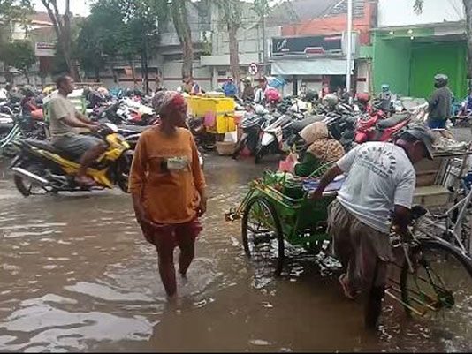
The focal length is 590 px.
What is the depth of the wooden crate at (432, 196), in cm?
533.2
